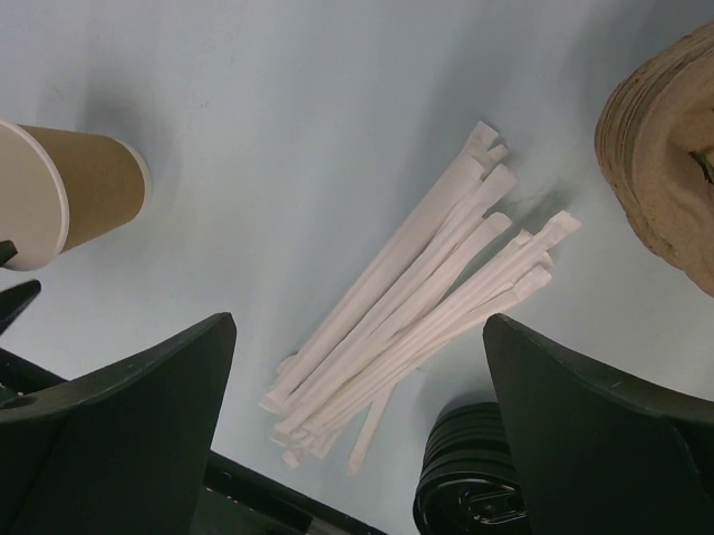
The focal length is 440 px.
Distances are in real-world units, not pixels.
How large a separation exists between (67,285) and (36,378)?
121 mm

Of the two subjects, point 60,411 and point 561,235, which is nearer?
point 60,411

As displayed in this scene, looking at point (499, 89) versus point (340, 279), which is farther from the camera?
point (340, 279)

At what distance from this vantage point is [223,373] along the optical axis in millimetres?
137

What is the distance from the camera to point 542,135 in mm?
256

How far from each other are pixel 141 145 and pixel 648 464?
0.348m

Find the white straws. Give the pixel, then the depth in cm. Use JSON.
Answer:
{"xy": [413, 301], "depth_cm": 28.7}

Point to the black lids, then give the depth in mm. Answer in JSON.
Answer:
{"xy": [474, 485], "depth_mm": 259}

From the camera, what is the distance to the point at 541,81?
0.248 metres

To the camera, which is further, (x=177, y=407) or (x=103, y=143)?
(x=103, y=143)

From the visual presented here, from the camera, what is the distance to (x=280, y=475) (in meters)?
0.383

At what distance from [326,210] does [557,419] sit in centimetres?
22.9

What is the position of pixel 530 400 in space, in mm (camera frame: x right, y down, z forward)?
(42, 33, 109)

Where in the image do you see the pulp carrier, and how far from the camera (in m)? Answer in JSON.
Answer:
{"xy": [664, 134], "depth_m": 0.153}

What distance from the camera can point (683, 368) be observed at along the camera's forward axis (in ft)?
0.914

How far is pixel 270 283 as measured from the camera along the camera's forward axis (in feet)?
1.074

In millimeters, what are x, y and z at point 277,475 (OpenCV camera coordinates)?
(-75, 181, 384)

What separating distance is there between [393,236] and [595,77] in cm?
14.7

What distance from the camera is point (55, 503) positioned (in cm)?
6.5

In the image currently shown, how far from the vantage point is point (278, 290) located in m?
0.328
